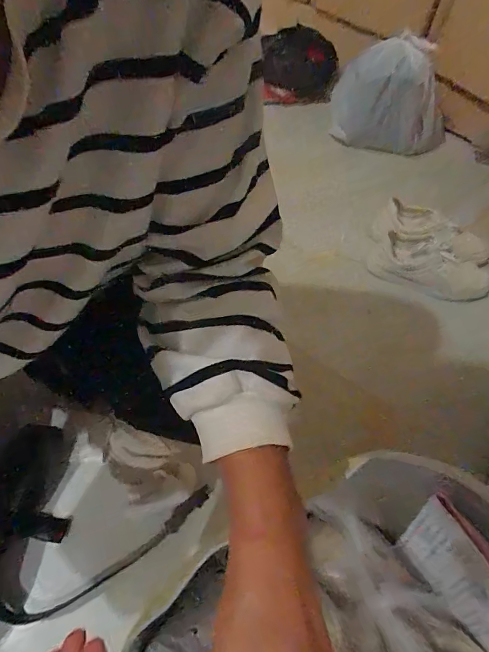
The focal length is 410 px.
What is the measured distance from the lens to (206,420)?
0.319 m

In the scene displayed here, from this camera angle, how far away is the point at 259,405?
0.292 metres

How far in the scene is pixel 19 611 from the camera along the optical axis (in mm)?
523

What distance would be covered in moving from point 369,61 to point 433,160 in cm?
29.6

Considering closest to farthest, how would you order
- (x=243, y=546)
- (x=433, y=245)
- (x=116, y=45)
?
(x=116, y=45)
(x=243, y=546)
(x=433, y=245)

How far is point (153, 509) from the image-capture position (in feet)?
1.974

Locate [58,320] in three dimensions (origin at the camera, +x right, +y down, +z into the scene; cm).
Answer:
(-15.2, -0.4, 33.1)

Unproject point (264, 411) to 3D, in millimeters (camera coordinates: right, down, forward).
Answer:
(15, 61, 291)

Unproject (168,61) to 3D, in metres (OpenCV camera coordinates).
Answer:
(-0.040, -0.140, 0.215)

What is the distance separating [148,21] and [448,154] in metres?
1.069

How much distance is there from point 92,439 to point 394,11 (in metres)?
1.086

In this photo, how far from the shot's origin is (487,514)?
408 mm

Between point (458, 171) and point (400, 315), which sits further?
point (458, 171)

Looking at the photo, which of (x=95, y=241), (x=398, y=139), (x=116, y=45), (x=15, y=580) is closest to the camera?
(x=116, y=45)

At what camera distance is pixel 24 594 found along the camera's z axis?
1.755 ft

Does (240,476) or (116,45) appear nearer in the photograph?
(116,45)

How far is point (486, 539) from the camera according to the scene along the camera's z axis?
1.328 feet

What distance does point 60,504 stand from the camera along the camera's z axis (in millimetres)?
605

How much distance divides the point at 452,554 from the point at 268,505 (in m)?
0.301

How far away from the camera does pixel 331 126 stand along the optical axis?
1.003 m

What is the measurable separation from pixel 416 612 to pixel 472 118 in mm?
1145

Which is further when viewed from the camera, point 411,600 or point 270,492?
point 411,600

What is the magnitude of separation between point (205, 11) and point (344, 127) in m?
0.891
